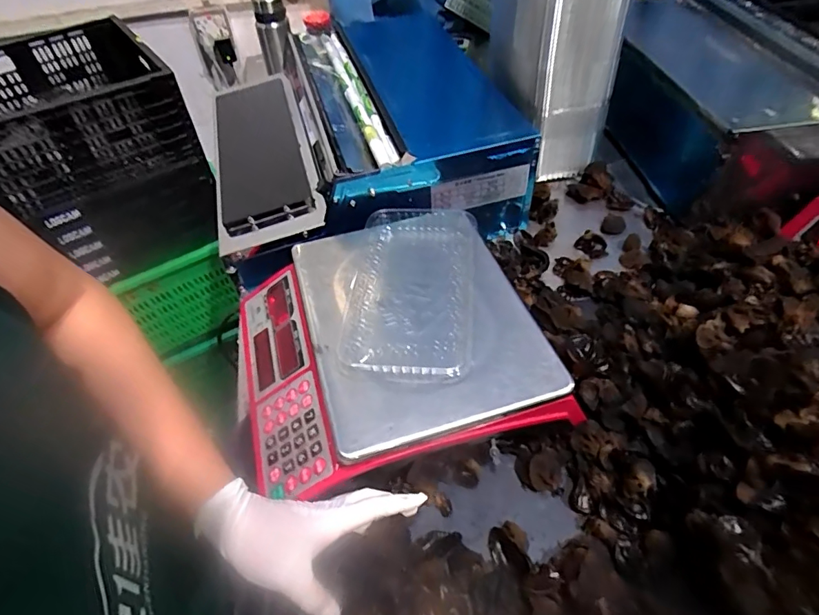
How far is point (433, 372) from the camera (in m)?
0.496
